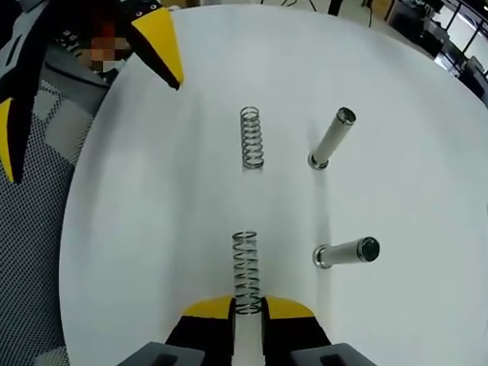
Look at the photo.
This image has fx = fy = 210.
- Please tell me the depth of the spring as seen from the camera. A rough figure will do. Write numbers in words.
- Thirteen centimetres.
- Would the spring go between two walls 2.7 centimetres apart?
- Yes.
